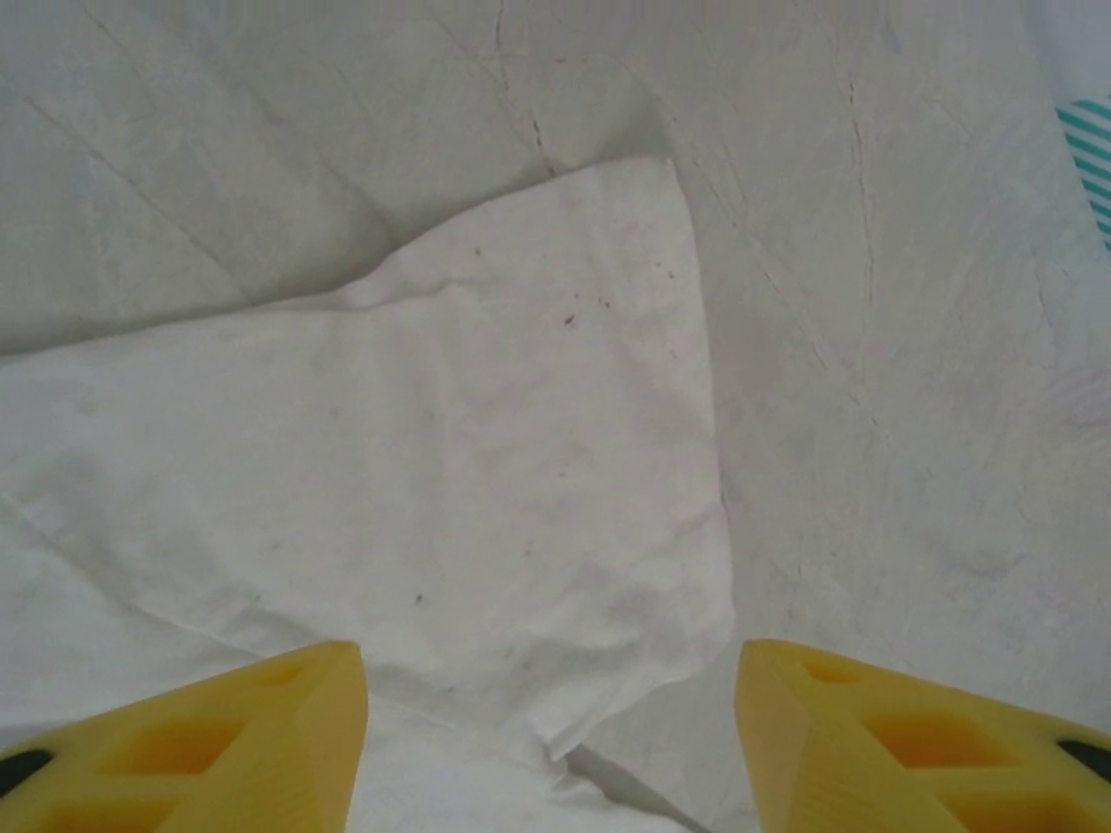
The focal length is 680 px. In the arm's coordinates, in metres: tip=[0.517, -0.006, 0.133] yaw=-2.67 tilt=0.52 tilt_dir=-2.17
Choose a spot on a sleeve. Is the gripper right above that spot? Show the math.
Sleeve: pixel (467, 467)
Where the gripper would land: (371, 474)
Offset right in the image ≈ 0.027 m
Offset up in the image ≈ -0.002 m
Image right, in the arm's axes = (cos(yaw), sin(yaw)) = (cos(-2.67), sin(-2.67)) = (-0.891, -0.454)
Image up, in the arm's axes = (-sin(yaw), cos(yaw)) = (0.454, -0.891)
Move = offset right · image right + offset up · image up = 0.027 · (-0.891, -0.454) + (-0.002) · (0.454, -0.891) = (-0.025, -0.010) m
Target = tip + move = (0.517, -0.006) + (-0.025, -0.010) = (0.492, -0.016) m
Length of the move = √((-0.025)² + (-0.010)²) = 0.027 m
Lined up (within 0.02 m)? 0.027 ≥ 0.02, so no
